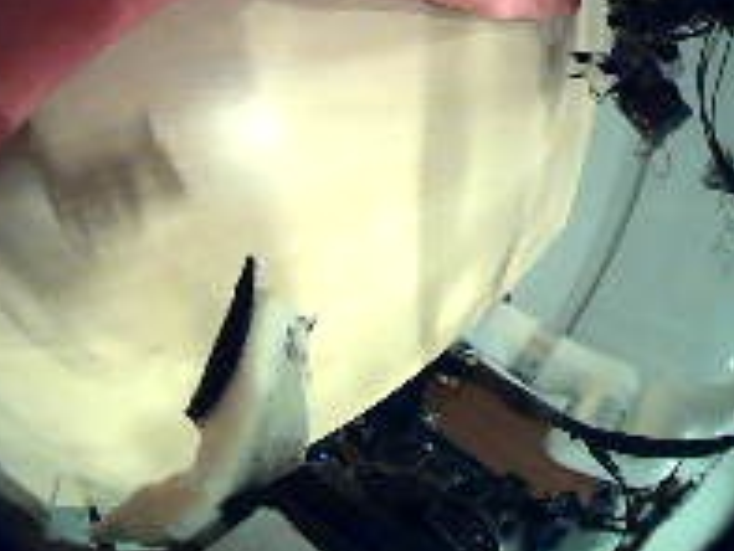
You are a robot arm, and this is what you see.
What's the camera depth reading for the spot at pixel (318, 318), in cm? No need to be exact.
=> about 18 cm
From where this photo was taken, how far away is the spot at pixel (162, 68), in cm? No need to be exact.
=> about 6 cm
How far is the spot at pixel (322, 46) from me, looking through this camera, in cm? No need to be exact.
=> about 8 cm
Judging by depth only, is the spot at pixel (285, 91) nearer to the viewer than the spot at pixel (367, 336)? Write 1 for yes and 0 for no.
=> 1
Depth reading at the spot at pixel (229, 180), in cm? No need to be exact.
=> about 10 cm
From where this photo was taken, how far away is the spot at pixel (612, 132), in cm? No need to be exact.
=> about 68 cm
